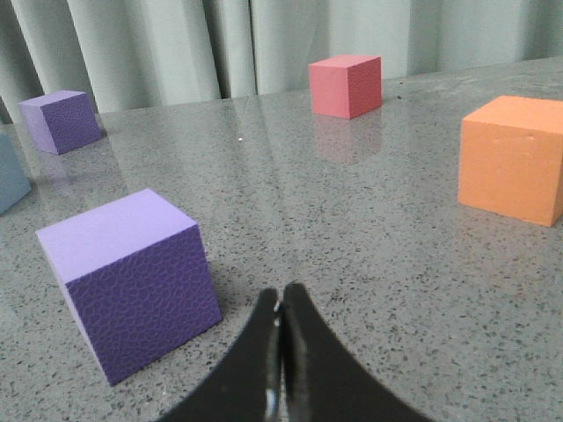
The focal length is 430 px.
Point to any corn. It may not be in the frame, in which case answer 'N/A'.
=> N/A
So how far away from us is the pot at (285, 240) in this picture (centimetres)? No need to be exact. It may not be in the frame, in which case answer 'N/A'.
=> N/A
If I'm looking through this camera, how far away is the purple cube at (133, 277) (centimetres)? No need to be exact. It may not be in the frame, in which case answer 'N/A'.
=> 19cm.
